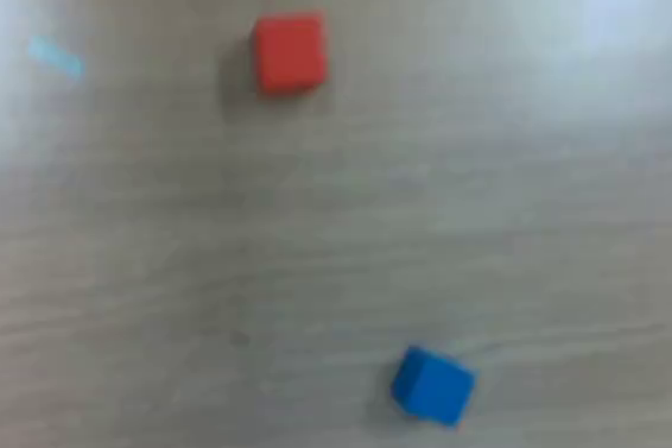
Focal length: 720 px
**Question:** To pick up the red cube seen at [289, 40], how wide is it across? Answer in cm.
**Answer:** about 2.7 cm

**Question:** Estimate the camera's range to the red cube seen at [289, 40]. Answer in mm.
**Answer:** about 287 mm

